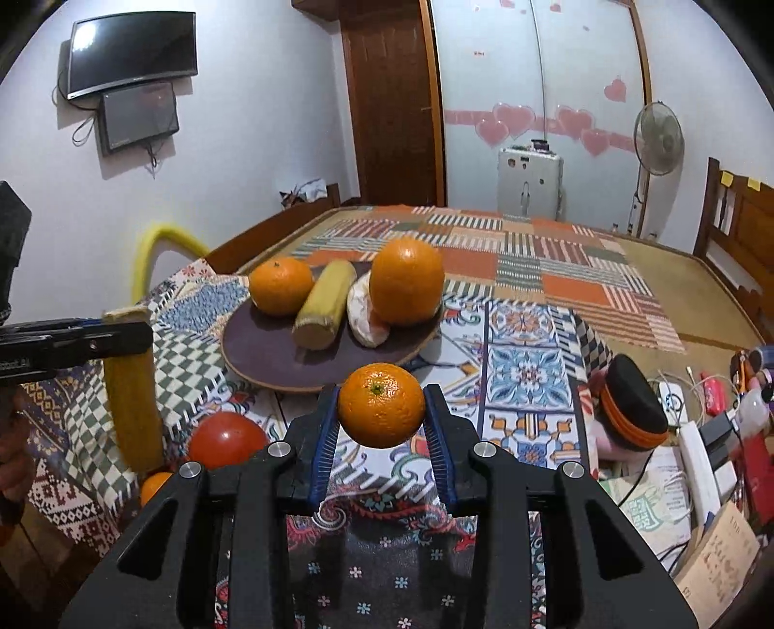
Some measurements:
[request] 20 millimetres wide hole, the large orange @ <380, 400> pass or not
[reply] no
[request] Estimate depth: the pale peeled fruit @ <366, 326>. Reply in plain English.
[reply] The pale peeled fruit @ <366, 326> lies at roughly 231 millimetres from the camera.
